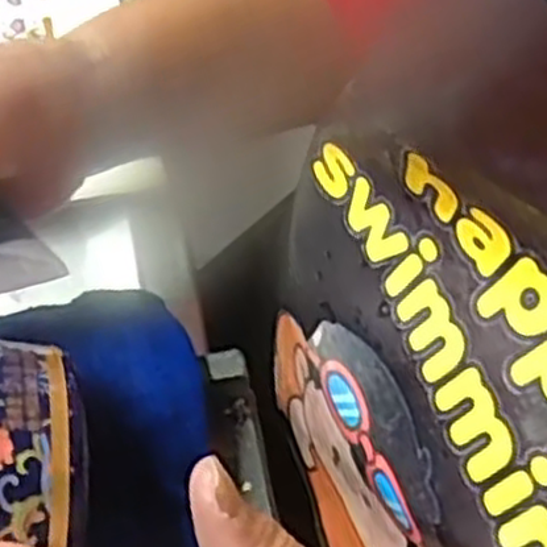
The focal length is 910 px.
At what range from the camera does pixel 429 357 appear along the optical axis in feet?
0.855

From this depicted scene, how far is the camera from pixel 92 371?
28.6 cm

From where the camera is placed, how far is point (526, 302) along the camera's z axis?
23.8cm

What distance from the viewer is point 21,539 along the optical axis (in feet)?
0.709

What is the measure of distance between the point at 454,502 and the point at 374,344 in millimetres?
49

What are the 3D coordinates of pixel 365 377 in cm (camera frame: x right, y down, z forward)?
(2.7, 3.0, 28.5)

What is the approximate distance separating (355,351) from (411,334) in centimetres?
2.6

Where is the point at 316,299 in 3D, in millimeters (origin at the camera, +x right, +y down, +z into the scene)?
(14, 8, 306)

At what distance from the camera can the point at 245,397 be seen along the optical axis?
32.7cm

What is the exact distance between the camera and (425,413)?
0.260 meters

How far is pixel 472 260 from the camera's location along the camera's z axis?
25.0cm

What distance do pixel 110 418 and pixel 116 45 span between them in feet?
0.403

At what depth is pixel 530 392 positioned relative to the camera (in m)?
0.234

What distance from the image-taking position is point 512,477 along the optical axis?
237 mm

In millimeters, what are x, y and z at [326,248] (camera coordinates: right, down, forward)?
(16, -9, 300)

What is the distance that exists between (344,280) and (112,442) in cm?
8.7
